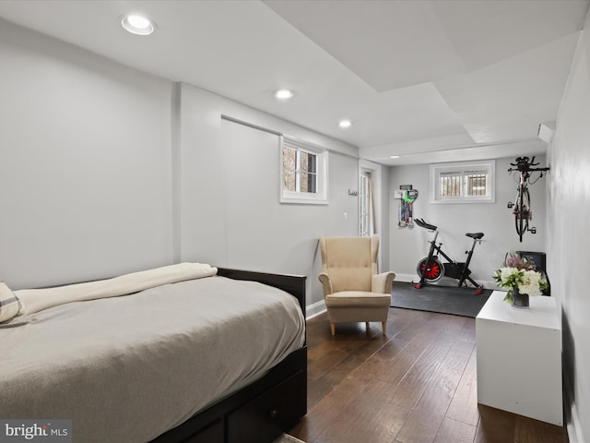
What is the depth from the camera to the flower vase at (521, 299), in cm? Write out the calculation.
Edge pixels: (517, 288), (517, 308)
Real size parallel to the image plane ≈ 13.7 cm
Apparent size = 308 - 288 = 20 px
Focal length ≈ 340 px
Depth = focal length × real size / apparent size = 340 × 13.7 / 20 = 232.9 cm
